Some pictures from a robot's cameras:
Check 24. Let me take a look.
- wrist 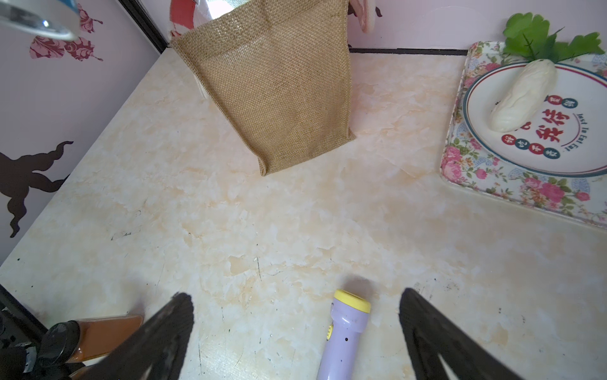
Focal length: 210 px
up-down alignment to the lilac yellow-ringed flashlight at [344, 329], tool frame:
Down 17.1 centimetres
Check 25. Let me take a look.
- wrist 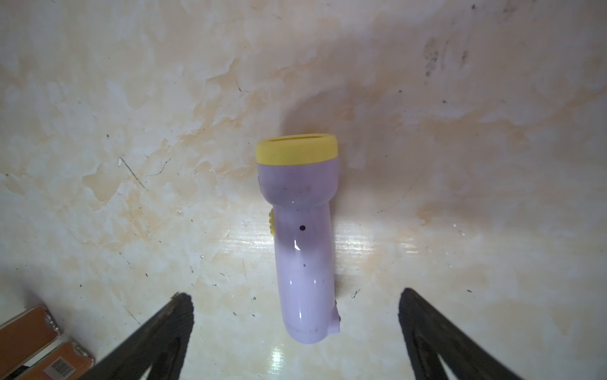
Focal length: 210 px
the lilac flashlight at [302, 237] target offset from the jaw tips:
Right 0.3 centimetres / up 1.1 centimetres / forward 2.9 centimetres
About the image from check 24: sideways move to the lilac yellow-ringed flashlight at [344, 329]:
Right 5.7 centimetres
